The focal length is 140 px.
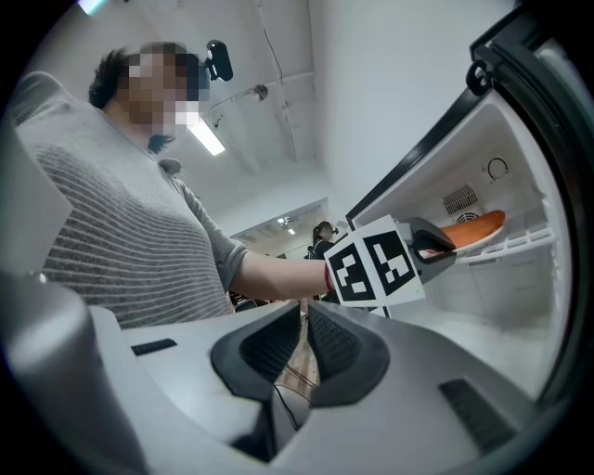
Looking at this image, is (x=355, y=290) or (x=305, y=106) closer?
(x=355, y=290)

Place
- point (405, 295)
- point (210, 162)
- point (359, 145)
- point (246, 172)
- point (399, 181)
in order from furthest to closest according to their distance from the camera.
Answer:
point (246, 172), point (210, 162), point (359, 145), point (399, 181), point (405, 295)

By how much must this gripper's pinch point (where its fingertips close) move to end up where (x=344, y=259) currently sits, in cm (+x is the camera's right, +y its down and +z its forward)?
(5.1, -3.0, 2.3)

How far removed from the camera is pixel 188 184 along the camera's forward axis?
241.8 centimetres

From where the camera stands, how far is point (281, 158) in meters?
2.78

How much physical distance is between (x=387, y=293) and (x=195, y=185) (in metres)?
3.56

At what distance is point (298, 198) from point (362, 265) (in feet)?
8.94

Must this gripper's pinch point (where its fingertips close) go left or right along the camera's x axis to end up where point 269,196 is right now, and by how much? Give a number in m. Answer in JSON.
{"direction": "left", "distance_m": 0.598}

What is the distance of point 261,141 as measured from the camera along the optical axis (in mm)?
2176

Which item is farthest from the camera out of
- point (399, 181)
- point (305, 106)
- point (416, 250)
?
point (305, 106)

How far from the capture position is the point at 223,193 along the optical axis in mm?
2883

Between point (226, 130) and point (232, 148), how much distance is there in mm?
458

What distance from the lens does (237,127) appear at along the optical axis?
1.70 metres

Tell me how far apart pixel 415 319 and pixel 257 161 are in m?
3.08

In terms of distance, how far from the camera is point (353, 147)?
1.41 meters

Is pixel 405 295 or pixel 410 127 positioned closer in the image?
pixel 405 295

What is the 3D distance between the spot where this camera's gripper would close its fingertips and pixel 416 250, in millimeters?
168

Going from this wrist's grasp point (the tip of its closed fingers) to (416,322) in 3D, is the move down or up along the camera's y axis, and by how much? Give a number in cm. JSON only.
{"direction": "down", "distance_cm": 20.7}

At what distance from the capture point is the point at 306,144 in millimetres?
2431

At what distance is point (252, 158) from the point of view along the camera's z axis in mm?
2424

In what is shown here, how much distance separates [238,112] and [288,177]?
5.011ft

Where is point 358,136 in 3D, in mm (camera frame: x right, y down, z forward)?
(623, -1027, 1227)

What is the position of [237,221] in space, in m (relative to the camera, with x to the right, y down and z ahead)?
(-1.304, -0.287, 2.800)

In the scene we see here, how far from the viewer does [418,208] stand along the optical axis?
1.155 feet

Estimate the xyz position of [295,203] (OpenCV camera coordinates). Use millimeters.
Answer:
(-69, -618, 2725)

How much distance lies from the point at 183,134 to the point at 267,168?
1.75 meters

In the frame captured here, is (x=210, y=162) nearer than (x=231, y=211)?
Yes
